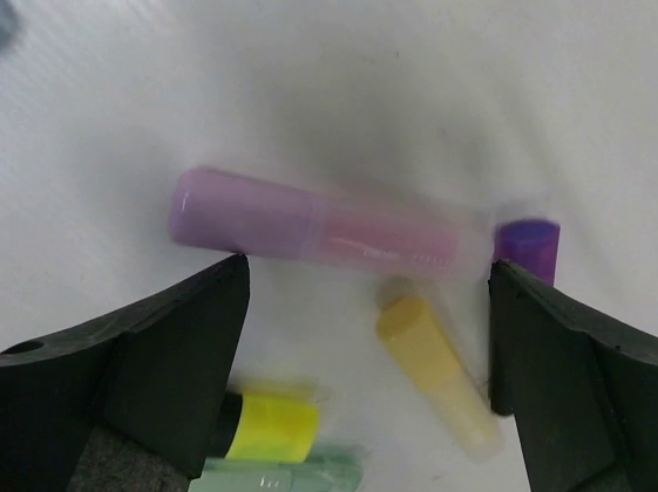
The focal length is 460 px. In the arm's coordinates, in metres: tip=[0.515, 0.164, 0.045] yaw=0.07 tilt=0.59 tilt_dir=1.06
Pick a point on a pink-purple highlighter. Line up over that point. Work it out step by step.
Pink-purple highlighter: at (318, 229)
Going straight down, the gripper lands at: (357, 250)
Error right in the image ≈ -0.013 m
Error up in the image ≈ 0.010 m
Image right, in the arm's axes = (cos(yaw), sin(yaw)) = (cos(0.07), sin(0.07)) = (0.998, 0.070)
Image up, in the arm's axes = (-sin(yaw), cos(yaw)) = (-0.070, 0.998)
Move = error right × image right + error up × image up = -0.013 × (0.998, 0.070) + 0.010 × (-0.070, 0.998) = (-0.014, 0.009) m
Target = tip + move = (0.515, 0.164) + (-0.014, 0.009) = (0.501, 0.173) m
Length of the move = √((-0.014)² + 0.009²) = 0.017 m
Lined up before the move (within 0.02 m)? 0.017 < 0.02, so yes
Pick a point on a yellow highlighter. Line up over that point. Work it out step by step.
Yellow highlighter: at (436, 370)
Going straight down, the gripper lands at: (357, 250)
Error right in the image ≈ 0.033 m
Error up in the image ≈ -0.062 m
Image right, in the arm's axes = (cos(yaw), sin(yaw)) = (cos(0.07), sin(0.07)) = (0.998, 0.070)
Image up, in the arm's axes = (-sin(yaw), cos(yaw)) = (-0.070, 0.998)
Move = error right × image right + error up × image up = 0.033 × (0.998, 0.070) + (-0.062) × (-0.070, 0.998) = (0.037, -0.060) m
Target = tip + move = (0.515, 0.164) + (0.037, -0.060) = (0.552, 0.104) m
Length of the move = √(0.037² + (-0.060)²) = 0.070 m
Lined up before the move (within 0.02 m)? 0.070 ≥ 0.02, so no
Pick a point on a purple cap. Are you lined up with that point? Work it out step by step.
Purple cap: at (524, 250)
Going straight down, the gripper lands at: (357, 250)
Error right in the image ≈ 0.069 m
Error up in the image ≈ -0.012 m
Image right, in the arm's axes = (cos(yaw), sin(yaw)) = (cos(0.07), sin(0.07)) = (0.998, 0.070)
Image up, in the arm's axes = (-sin(yaw), cos(yaw)) = (-0.070, 0.998)
Move = error right × image right + error up × image up = 0.069 × (0.998, 0.070) + (-0.012) × (-0.070, 0.998) = (0.070, -0.007) m
Target = tip + move = (0.515, 0.164) + (0.070, -0.007) = (0.585, 0.157) m
Length of the move = √(0.070² + (-0.007)²) = 0.070 m
Lined up (within 0.02 m)? 0.070 ≥ 0.02, so no
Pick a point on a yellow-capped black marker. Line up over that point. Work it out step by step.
Yellow-capped black marker: at (269, 425)
Going straight down, the gripper lands at: (357, 250)
Error right in the image ≈ -0.037 m
Error up in the image ≈ -0.071 m
Image right, in the arm's axes = (cos(yaw), sin(yaw)) = (cos(0.07), sin(0.07)) = (0.998, 0.070)
Image up, in the arm's axes = (-sin(yaw), cos(yaw)) = (-0.070, 0.998)
Move = error right × image right + error up × image up = -0.037 × (0.998, 0.070) + (-0.071) × (-0.070, 0.998) = (-0.032, -0.073) m
Target = tip + move = (0.515, 0.164) + (-0.032, -0.073) = (0.483, 0.091) m
Length of the move = √((-0.032)² + (-0.073)²) = 0.080 m
Lined up before the move (within 0.02 m)? 0.080 ≥ 0.02, so no
